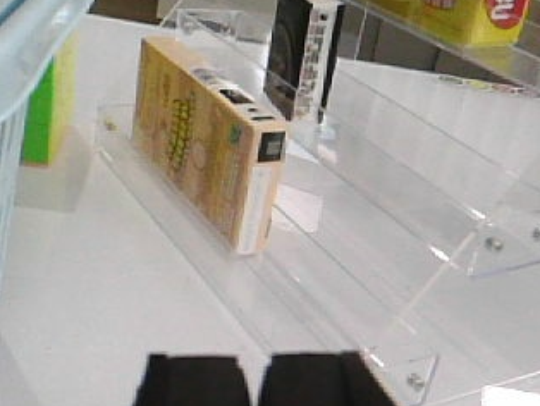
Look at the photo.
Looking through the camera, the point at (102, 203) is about 532 millimeters away.
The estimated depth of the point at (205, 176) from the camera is 516 millimeters.
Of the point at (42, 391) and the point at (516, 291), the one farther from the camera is the point at (516, 291).
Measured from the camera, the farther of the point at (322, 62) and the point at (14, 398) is the point at (322, 62).
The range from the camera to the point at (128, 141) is 601 millimeters.
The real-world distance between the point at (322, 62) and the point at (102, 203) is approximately 164 millimeters.
